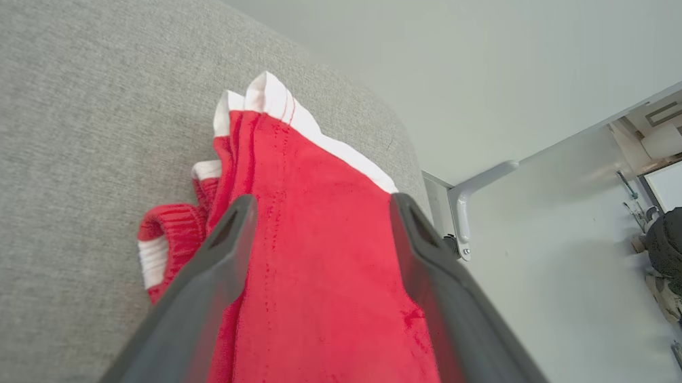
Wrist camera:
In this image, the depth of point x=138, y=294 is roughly 5.1 in.
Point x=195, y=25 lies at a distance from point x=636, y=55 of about 29.0 in.
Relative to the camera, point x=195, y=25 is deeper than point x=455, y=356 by 6.0 in.
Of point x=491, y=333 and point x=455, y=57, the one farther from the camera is point x=455, y=57.
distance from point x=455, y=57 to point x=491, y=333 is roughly 24.9 in
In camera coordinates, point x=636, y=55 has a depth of 23.8 in.
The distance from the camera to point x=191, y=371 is 2.5 in.
